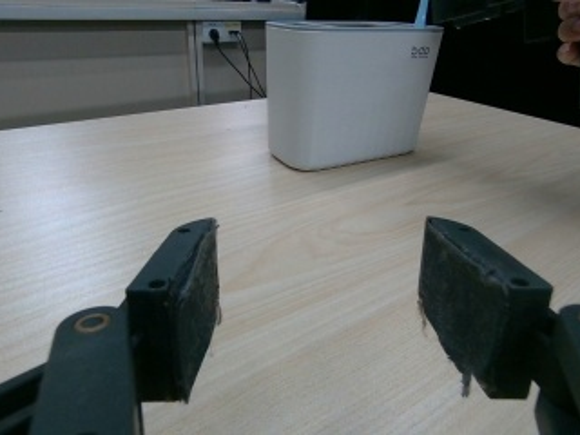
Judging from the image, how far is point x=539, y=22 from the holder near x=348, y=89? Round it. 6 inches
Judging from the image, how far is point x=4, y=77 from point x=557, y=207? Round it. 61 inches
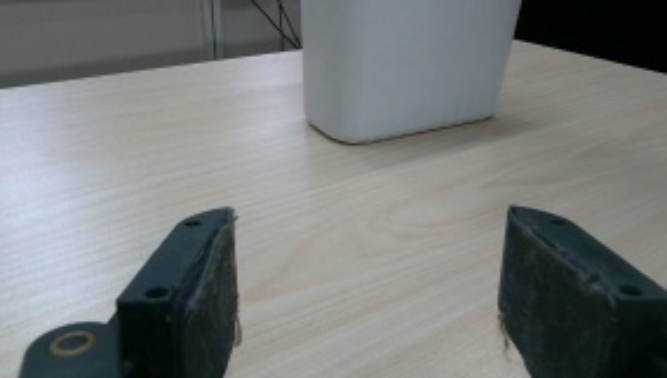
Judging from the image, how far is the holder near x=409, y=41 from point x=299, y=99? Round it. 5 inches
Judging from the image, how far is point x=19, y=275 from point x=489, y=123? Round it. 12 inches
